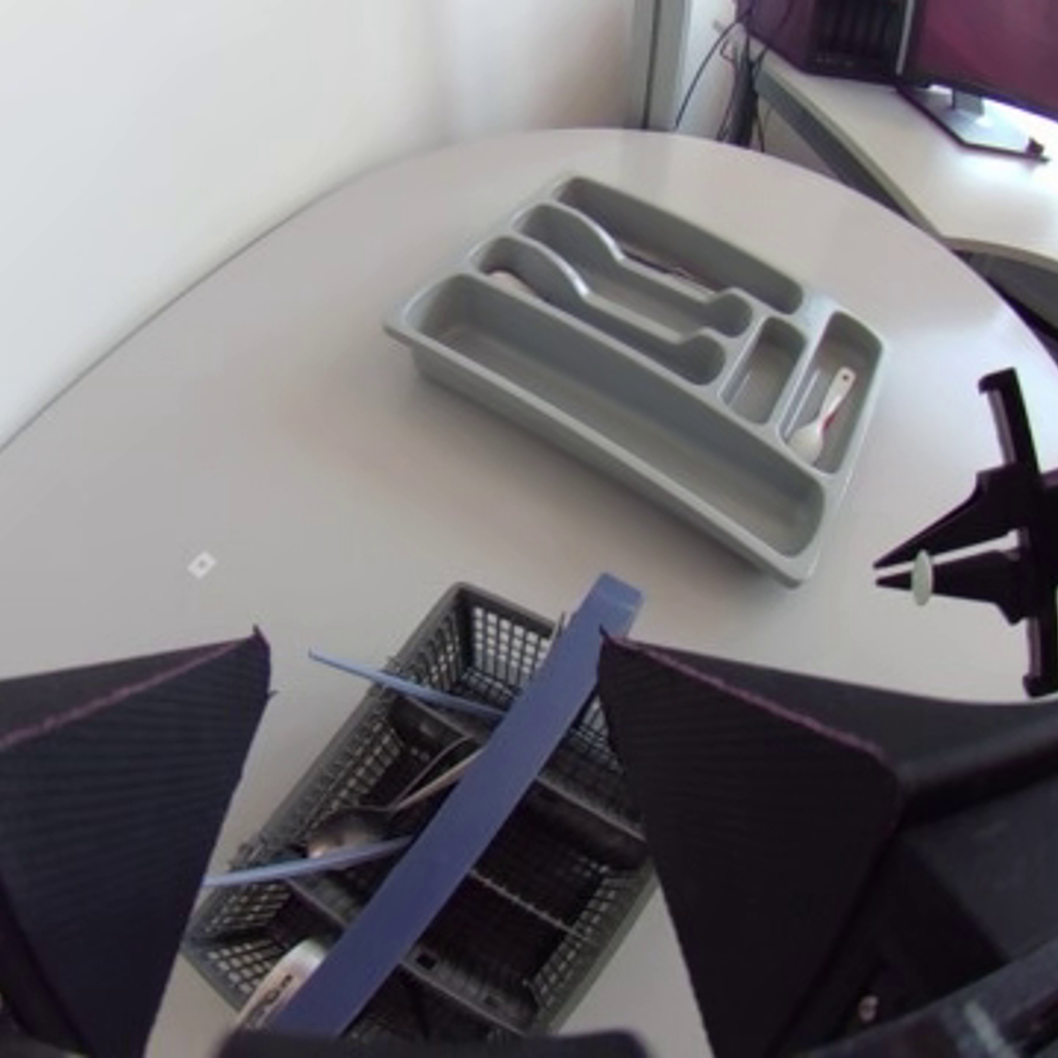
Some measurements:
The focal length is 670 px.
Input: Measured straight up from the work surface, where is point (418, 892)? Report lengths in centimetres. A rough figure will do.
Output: 22
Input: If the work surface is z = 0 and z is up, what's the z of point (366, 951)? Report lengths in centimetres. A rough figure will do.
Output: 22
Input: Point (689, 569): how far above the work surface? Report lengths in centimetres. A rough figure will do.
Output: 0
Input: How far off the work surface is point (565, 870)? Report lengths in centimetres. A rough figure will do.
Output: 2
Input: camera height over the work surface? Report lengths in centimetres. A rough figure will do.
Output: 40
